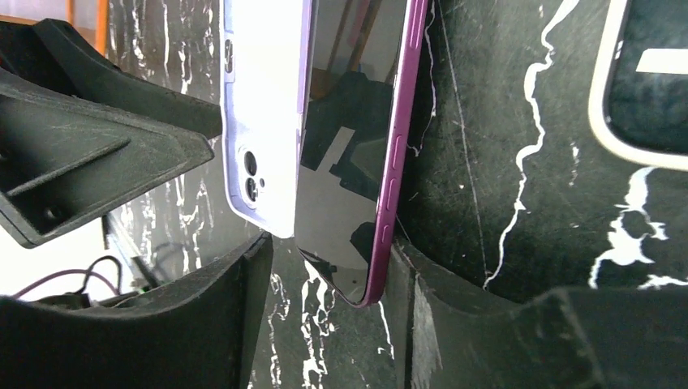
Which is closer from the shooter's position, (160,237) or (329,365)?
(329,365)

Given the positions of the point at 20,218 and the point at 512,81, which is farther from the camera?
the point at 20,218

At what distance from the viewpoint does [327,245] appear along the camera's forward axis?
0.155m

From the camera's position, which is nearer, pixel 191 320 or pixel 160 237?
pixel 191 320

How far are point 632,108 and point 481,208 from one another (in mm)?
51

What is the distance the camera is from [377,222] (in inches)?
5.09

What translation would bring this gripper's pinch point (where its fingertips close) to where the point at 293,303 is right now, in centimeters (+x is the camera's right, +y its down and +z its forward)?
(-2.4, 4.8, 7.0)

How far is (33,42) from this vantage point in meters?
0.198

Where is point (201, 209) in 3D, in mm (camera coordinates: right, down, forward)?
(-125, 10, 306)

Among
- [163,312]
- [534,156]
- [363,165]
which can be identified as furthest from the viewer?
[363,165]

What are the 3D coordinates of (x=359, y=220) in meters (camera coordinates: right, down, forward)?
(0.006, 0.009, 0.137)

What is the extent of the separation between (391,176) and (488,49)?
5.1 centimetres

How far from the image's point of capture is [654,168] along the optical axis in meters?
0.087

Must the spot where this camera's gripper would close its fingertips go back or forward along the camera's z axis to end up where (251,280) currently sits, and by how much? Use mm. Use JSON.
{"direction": "back", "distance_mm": 30}

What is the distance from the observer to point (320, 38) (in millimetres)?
143

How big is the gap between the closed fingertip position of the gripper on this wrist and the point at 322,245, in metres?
0.010

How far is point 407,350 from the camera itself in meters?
0.104

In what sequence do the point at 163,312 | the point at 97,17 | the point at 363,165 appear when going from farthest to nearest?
1. the point at 97,17
2. the point at 363,165
3. the point at 163,312

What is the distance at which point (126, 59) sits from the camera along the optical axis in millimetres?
409

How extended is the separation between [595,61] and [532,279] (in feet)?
0.216

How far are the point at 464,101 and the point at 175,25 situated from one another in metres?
0.272

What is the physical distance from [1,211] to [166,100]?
0.112 meters

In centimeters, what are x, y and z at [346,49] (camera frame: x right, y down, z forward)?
(0.1, -5.5, 13.1)

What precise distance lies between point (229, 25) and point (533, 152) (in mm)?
196

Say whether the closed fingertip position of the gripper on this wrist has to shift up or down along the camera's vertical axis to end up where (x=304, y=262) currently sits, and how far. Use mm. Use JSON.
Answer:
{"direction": "down", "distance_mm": 20}

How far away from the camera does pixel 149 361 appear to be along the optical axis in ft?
0.192

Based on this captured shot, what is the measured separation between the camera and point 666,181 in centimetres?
8.5
